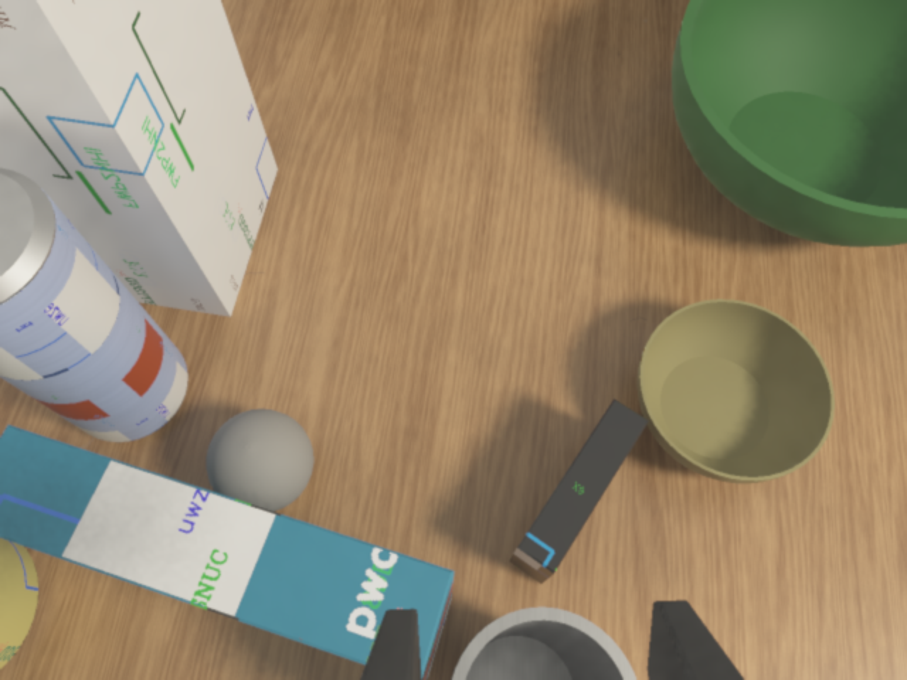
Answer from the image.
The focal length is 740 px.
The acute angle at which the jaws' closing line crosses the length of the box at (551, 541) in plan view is 53°.
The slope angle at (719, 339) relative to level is 47°.
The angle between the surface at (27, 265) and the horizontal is 45°.
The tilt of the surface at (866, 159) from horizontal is 0°.
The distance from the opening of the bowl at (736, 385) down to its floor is 0.03 m.
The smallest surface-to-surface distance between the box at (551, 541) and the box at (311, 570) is 0.03 m.
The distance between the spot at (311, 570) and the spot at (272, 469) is 0.08 m.
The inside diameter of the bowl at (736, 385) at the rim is 0.08 m.
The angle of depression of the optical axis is 66°.
